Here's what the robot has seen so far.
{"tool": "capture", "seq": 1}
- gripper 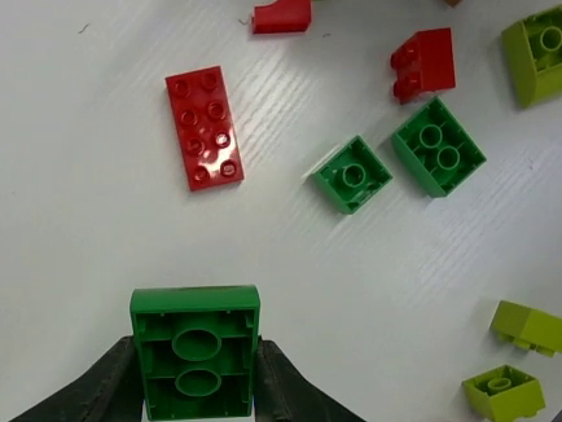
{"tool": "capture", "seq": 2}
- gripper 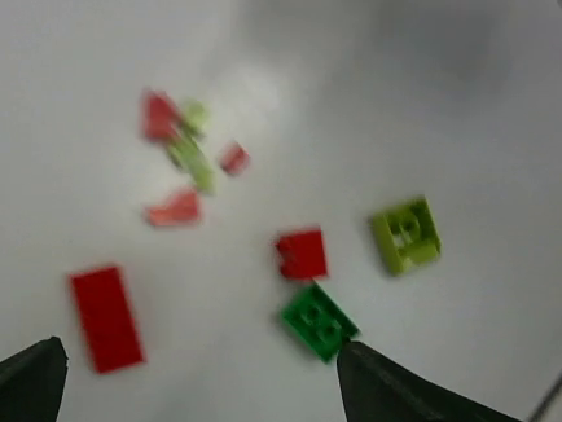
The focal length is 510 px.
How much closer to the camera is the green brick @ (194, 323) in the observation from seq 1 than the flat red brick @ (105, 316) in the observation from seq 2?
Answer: 176 millimeters
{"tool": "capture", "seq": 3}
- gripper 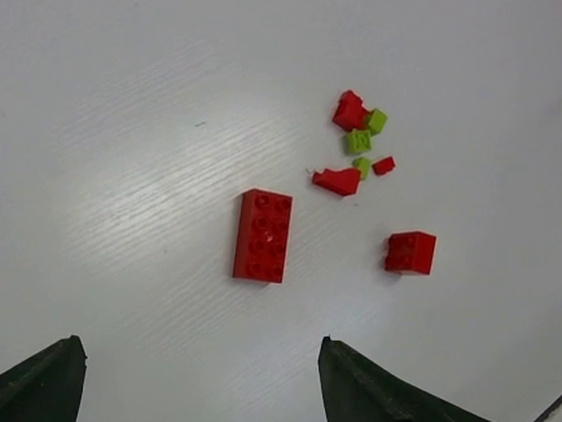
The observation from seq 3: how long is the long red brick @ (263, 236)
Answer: 62 millimeters
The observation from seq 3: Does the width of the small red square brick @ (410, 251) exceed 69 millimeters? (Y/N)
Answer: N
